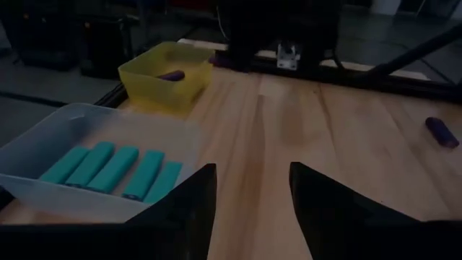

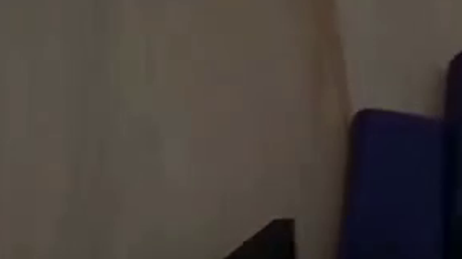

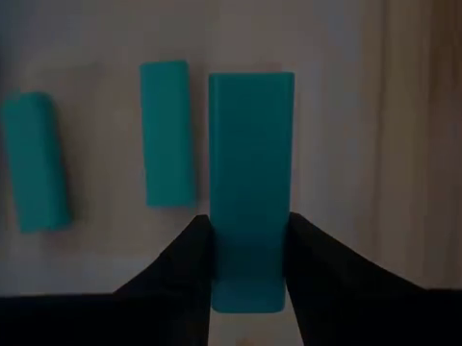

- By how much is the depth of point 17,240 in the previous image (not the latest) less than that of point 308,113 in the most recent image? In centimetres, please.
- 3 cm.
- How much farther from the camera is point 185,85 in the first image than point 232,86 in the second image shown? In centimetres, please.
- 26 cm.
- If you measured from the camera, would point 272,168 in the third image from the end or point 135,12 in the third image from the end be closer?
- Point 272,168 in the third image from the end.
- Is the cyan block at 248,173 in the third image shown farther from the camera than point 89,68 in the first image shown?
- No.
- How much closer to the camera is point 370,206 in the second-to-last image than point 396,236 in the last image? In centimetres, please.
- 3 cm.
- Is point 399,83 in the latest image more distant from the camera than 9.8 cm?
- Yes.
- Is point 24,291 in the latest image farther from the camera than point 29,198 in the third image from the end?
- No.
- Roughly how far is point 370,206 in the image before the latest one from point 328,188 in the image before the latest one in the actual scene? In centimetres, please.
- 2 cm.
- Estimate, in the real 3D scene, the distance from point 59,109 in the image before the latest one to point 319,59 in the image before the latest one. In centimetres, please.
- 7 cm.
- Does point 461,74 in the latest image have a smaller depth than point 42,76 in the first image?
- Yes.
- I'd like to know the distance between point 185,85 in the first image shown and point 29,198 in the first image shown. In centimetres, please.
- 26 cm.
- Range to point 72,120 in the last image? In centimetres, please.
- 18 cm.
